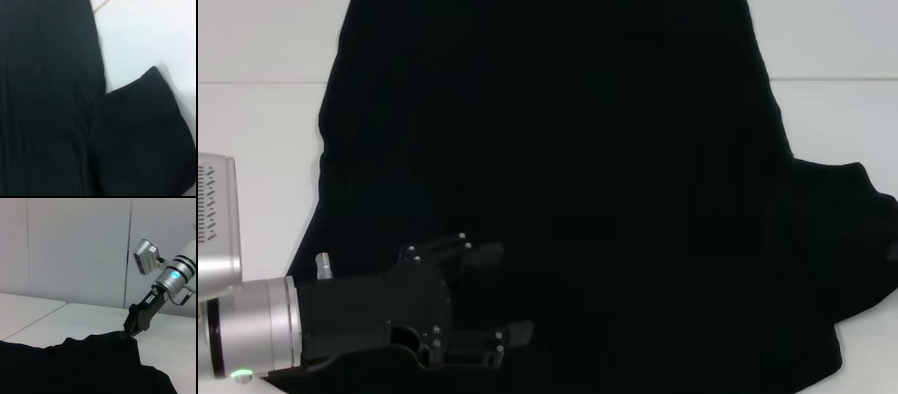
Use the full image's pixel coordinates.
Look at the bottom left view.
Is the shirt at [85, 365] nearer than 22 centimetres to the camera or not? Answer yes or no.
No.
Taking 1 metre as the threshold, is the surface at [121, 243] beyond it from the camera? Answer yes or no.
No.
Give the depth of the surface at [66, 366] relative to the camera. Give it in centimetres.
Roughly 43.3 centimetres from the viewpoint.
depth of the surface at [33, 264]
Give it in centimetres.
Somewhere near 90.2 centimetres.
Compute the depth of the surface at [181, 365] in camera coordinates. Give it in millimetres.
Close to 480 millimetres.
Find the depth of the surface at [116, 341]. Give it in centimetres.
Approximately 50.9 centimetres.
